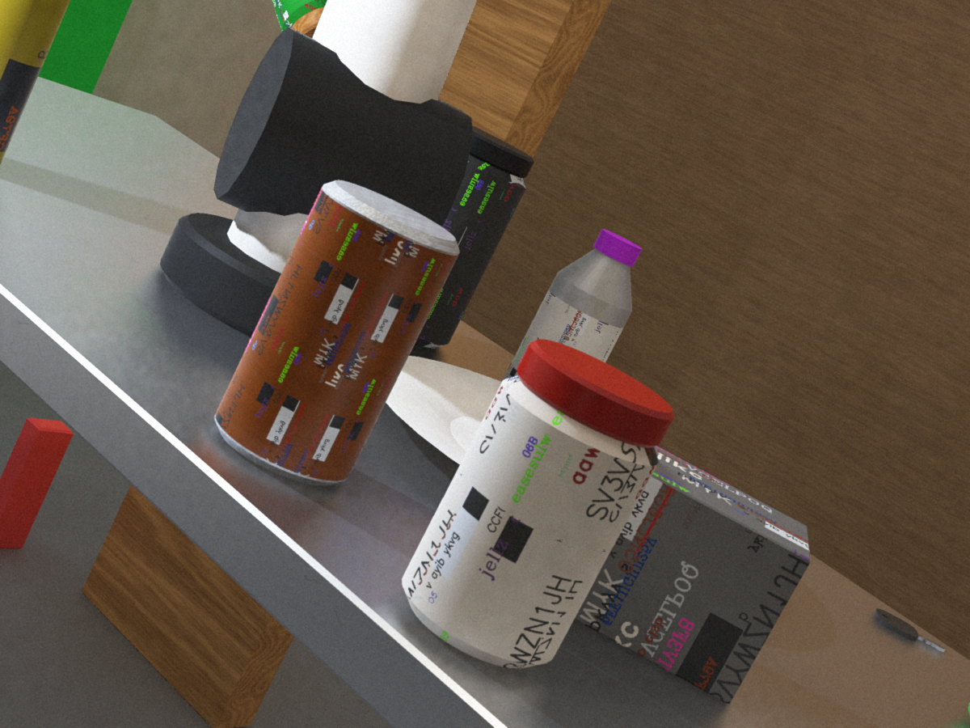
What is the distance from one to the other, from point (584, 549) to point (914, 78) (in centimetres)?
369.5

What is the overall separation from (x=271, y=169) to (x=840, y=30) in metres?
3.531

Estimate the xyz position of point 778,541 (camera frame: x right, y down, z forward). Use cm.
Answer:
(12.5, 7.5, 63.2)

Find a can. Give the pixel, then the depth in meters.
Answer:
(335, 334), 0.627 meters

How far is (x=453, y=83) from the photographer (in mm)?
2214

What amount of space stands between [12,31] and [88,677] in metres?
1.629

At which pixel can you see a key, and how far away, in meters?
(903, 628), 0.912 meters

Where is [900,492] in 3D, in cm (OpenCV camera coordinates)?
(109.5, 33.7, 392.2)

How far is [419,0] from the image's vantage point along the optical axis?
33.48 inches

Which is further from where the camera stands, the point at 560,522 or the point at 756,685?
the point at 756,685

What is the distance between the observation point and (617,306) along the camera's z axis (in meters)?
0.978

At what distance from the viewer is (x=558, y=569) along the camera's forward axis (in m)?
0.547

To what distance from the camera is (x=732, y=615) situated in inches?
25.05

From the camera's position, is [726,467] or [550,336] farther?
[726,467]

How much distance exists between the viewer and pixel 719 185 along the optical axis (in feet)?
13.880

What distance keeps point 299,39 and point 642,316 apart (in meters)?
3.529

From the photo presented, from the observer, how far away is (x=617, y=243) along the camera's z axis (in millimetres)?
978

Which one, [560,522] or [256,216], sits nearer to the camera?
[560,522]

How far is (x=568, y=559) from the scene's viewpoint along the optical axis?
547 mm
